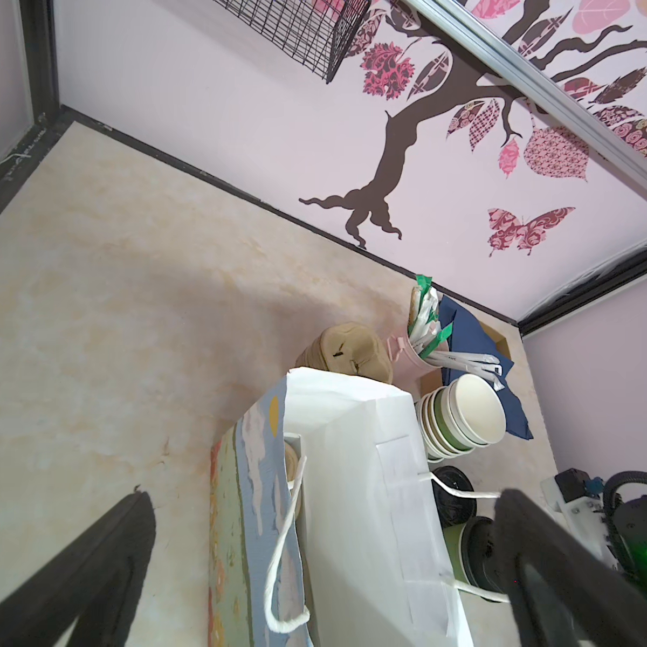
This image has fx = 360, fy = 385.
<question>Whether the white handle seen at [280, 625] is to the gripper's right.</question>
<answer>no</answer>
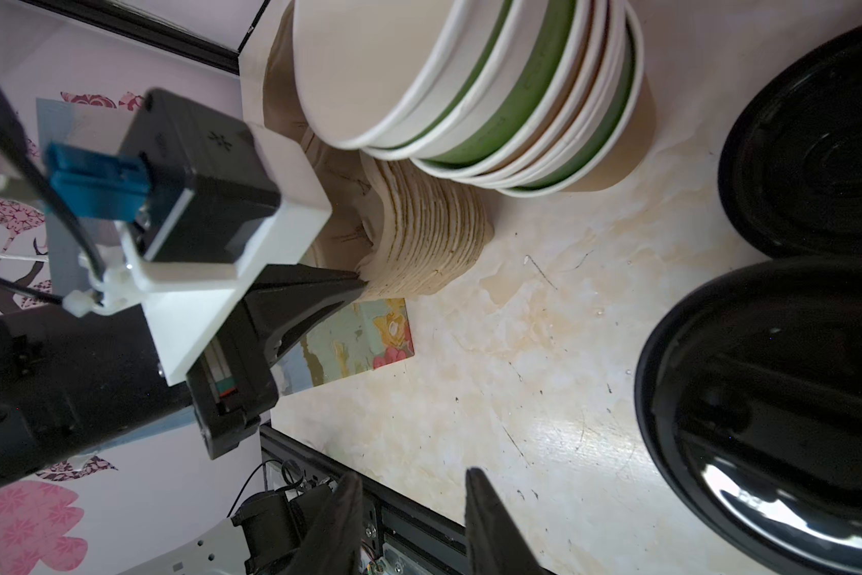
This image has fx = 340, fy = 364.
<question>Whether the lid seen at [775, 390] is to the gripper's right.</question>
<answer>yes</answer>
